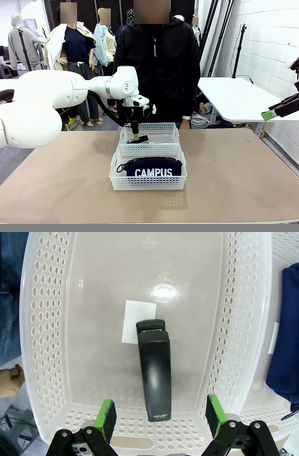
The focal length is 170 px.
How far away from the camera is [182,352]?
8.28 inches

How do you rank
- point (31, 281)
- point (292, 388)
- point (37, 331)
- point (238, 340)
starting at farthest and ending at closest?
point (292, 388) > point (238, 340) > point (37, 331) > point (31, 281)

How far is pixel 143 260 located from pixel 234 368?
0.157 meters

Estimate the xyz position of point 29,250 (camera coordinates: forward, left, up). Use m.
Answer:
(0.094, 0.101, 0.084)

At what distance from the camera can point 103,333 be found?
0.194 m

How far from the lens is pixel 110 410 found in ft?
0.414

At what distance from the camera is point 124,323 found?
0.633ft

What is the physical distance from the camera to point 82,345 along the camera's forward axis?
0.642ft

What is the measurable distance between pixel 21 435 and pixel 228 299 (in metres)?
2.062

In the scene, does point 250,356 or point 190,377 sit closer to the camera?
point 250,356

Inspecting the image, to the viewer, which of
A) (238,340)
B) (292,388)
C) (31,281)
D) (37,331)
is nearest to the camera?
(31,281)

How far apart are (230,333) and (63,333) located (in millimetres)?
196

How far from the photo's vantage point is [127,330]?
19.6 cm

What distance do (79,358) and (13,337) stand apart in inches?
7.70

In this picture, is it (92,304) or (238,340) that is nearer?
(238,340)

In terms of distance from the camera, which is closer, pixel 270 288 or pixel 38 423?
pixel 270 288

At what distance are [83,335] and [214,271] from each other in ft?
0.588

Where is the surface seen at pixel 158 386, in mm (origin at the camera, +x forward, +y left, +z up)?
(167, -6, -35)

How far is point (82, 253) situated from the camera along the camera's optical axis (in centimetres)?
16.3

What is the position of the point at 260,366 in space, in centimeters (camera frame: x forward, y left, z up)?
(23.0, -17.3, -2.3)

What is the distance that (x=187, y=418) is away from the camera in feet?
0.755

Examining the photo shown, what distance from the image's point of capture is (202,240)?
0.169 metres

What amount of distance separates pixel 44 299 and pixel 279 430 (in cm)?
37.1
